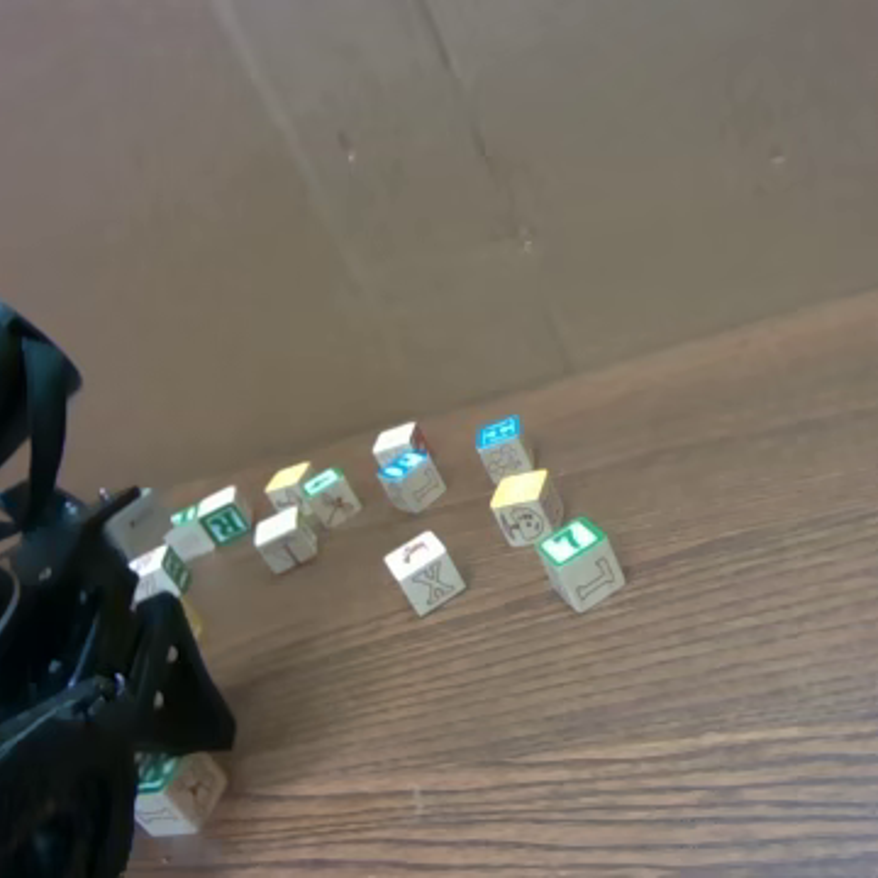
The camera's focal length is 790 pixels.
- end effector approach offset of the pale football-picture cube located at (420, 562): 12 in.
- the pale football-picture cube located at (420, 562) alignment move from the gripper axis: 3 in to the left, 7 in down.
